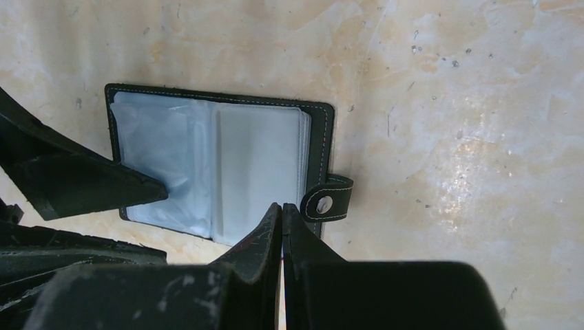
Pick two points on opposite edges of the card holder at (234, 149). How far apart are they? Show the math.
Actual size ≈ 10.0 cm
Edges: (218, 241), (233, 94)
Size in the image = √((233 − 218)² + (241 − 94)²) = 148 px
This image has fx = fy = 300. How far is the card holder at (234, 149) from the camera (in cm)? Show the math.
Depth = focal length × actual size ÷ size in the image = 300 × 10.0 ÷ 148 = 20.3 cm
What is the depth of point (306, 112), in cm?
17.0
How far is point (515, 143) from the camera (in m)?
0.146
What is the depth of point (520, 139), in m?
0.145
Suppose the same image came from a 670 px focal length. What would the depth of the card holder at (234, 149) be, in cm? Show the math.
Depth = focal length × actual size ÷ size in the image = 670 × 10.0 ÷ 148 = 45.3 cm
